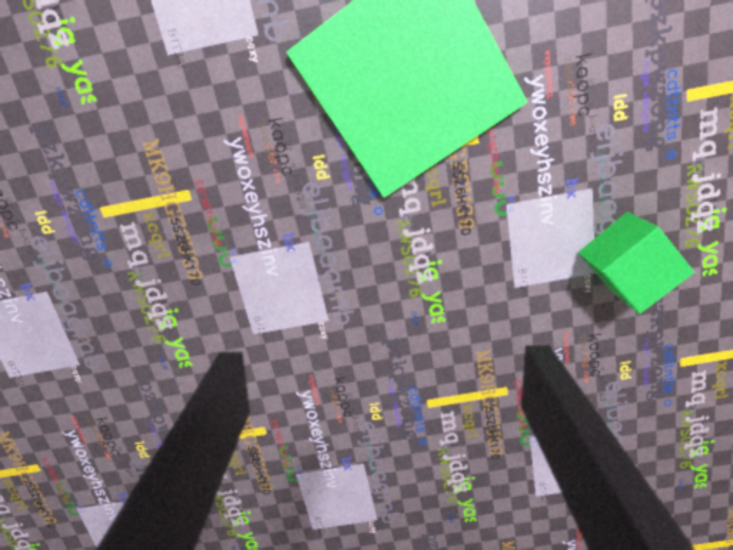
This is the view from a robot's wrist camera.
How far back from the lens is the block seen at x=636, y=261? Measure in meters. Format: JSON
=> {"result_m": 0.281}
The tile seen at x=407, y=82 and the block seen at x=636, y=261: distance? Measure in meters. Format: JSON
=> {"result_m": 0.161}
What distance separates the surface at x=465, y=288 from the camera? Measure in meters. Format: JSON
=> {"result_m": 0.327}
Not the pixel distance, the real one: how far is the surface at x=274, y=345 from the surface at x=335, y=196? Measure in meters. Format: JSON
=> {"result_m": 0.111}
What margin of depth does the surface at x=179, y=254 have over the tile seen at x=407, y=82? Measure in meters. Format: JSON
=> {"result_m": 0.044}
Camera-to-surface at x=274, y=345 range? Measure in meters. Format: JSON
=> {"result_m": 0.342}
